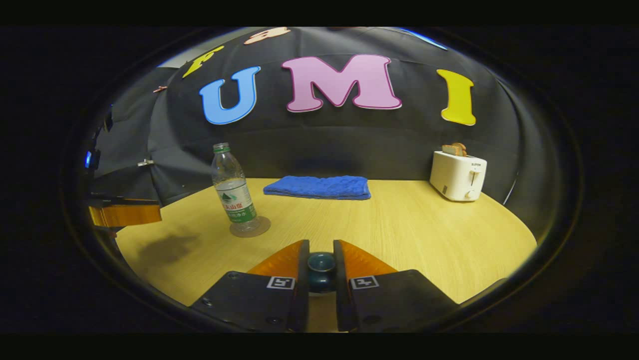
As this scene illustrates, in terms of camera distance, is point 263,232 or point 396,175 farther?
point 396,175

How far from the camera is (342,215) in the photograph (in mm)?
373

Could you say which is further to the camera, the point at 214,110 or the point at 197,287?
the point at 214,110

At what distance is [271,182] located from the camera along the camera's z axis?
655 millimetres

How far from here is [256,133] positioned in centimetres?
57.6

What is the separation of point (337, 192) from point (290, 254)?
36.8cm

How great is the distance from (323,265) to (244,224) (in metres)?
0.253

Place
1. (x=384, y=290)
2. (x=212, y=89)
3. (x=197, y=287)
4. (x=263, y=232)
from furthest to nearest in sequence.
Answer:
(x=212, y=89) → (x=263, y=232) → (x=197, y=287) → (x=384, y=290)

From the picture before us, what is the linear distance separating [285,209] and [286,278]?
13.69 inches

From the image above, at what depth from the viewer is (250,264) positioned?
0.748ft

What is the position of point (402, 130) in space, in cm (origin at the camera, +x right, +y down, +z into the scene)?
(29.2, -25.1, 46.5)

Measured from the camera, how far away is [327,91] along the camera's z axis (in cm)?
42.9

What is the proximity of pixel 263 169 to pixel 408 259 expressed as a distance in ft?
2.134

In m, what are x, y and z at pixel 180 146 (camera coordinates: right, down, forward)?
(-0.684, -0.284, 0.576)

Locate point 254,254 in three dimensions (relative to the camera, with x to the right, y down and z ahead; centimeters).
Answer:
(-10.7, 11.4, 25.2)

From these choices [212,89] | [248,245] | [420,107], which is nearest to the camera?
[248,245]

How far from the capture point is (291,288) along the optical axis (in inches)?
2.66

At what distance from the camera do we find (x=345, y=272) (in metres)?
0.089

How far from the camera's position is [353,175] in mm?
619

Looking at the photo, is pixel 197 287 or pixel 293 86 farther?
pixel 293 86

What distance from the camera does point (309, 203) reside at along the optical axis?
44.8cm

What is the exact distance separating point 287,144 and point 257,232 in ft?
1.334

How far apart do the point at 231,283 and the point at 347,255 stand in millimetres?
83
